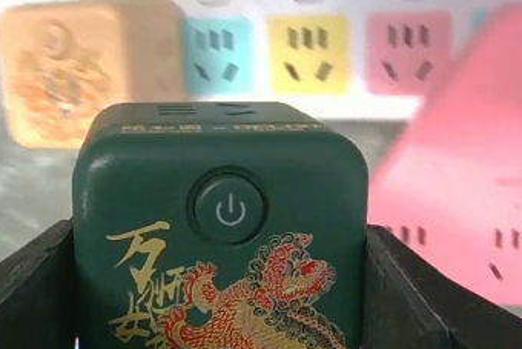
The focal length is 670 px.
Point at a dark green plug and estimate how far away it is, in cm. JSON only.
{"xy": [218, 186], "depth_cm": 12.3}
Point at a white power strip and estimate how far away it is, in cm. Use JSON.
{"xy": [332, 14], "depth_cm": 28.0}
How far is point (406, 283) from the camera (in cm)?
10.4
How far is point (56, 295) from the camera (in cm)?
12.4
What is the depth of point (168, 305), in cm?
12.7
